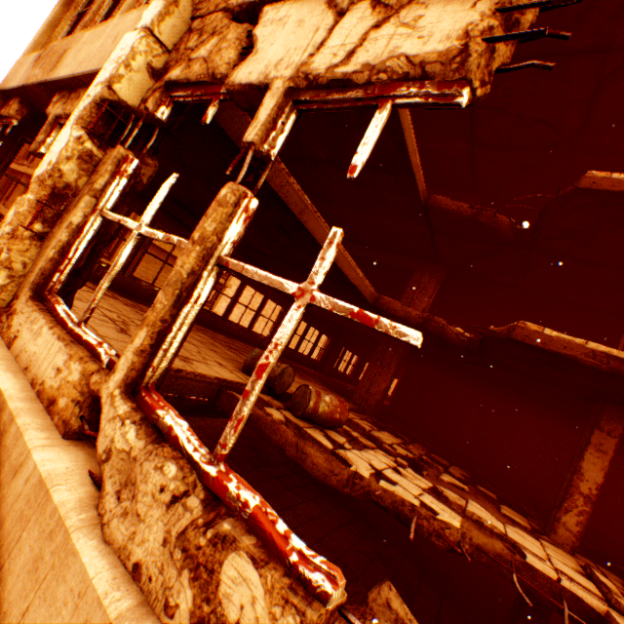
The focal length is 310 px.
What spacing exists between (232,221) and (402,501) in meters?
4.15

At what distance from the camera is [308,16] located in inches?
71.2

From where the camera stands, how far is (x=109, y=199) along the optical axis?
93.2 inches

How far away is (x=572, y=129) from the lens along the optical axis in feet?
25.0

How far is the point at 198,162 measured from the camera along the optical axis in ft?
15.1

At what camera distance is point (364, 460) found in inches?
179

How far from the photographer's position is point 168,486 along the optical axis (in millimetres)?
1104

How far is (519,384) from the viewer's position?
8211 millimetres

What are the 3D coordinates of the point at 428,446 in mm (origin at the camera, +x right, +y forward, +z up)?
(3580, 9586, -4119)

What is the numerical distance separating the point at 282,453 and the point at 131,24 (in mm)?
11860

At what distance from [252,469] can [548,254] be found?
32.4 feet

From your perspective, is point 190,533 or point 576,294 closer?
point 190,533

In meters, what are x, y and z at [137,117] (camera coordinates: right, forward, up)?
(-1.43, 2.56, 1.60)

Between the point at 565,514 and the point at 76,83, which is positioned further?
the point at 565,514

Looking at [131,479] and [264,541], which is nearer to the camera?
[264,541]

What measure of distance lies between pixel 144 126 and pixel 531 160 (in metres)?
10.4

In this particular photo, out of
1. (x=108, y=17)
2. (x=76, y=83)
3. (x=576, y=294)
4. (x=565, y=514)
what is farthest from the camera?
(x=576, y=294)

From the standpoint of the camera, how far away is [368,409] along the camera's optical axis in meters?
10.6

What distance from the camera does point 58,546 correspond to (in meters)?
1.11

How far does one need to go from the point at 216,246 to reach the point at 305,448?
3484 mm

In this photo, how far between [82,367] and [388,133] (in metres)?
6.84

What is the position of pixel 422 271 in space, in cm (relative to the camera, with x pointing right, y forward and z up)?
(401, 1130, 147)

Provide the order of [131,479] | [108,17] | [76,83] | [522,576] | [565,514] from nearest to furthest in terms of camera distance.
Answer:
1. [131,479]
2. [76,83]
3. [522,576]
4. [108,17]
5. [565,514]
